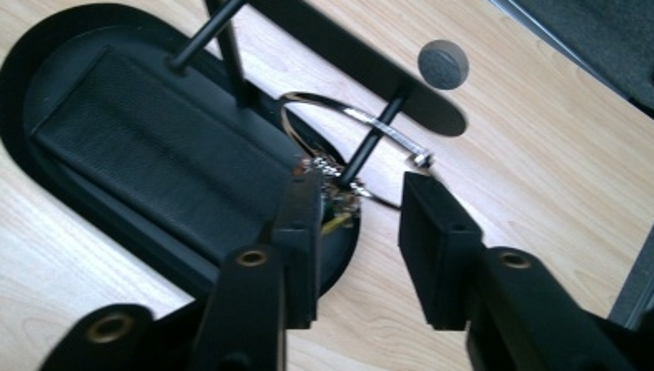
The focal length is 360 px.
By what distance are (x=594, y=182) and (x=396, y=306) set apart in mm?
223

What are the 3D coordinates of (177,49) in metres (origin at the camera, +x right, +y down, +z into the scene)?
(-0.125, -0.114, 0.303)

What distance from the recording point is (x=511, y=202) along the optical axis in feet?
1.06

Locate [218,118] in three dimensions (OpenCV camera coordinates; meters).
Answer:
(-0.090, -0.055, 0.303)

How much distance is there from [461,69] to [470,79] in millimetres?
12

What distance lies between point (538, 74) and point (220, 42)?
29.6 centimetres

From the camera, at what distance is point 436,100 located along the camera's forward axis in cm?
12.9

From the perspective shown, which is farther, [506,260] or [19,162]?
[19,162]

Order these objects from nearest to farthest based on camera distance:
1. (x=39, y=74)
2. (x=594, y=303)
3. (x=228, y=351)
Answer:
1. (x=228, y=351)
2. (x=39, y=74)
3. (x=594, y=303)

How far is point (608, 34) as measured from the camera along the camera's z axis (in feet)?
3.39

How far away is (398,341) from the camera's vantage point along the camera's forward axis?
0.968 feet

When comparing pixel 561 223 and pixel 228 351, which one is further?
pixel 561 223

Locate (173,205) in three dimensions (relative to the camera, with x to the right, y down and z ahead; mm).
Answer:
(-121, 16, 288)

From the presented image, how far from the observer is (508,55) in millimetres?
343

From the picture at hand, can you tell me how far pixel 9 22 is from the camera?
0.30 metres

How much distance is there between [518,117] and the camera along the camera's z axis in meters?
0.34

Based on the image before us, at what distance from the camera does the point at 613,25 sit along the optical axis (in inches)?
40.85

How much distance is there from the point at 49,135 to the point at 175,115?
0.307 ft

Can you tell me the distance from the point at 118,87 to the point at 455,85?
0.955 ft

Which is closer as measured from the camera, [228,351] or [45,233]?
[228,351]

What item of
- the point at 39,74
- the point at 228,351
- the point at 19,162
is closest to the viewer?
the point at 228,351

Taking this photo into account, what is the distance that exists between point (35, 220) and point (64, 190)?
0.03 meters

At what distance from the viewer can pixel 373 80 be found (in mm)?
138
